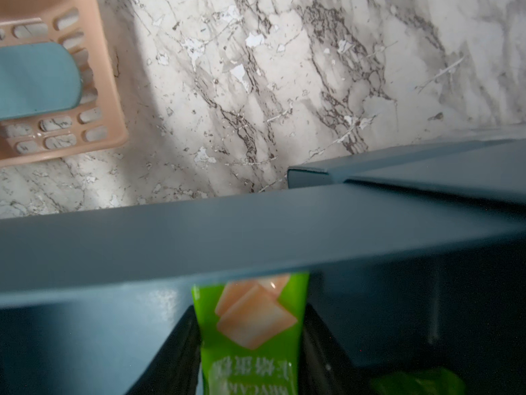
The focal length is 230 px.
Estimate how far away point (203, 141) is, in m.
0.161
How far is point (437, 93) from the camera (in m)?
0.179
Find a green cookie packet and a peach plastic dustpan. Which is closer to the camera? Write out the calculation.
Green cookie packet: at (250, 312), depth ≈ 7.3 cm
Peach plastic dustpan: at (29, 143), depth ≈ 14.7 cm
Comparison: 7.3 < 14.7
Closer to the camera: green cookie packet
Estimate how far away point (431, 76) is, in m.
0.176
